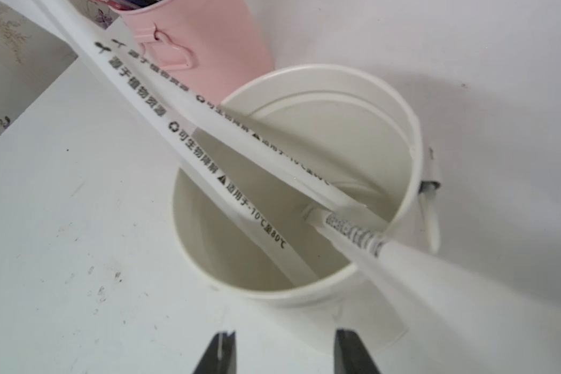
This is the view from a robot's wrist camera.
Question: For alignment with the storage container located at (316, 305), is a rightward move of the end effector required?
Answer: yep

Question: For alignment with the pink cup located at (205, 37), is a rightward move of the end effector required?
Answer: nope

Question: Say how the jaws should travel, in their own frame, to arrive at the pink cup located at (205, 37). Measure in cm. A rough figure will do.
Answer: left: 5 centimeters; up: 4 centimeters; forward: 21 centimeters

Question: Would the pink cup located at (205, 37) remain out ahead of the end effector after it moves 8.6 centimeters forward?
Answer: yep

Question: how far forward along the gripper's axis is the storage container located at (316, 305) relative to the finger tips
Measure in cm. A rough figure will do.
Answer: 2 centimeters

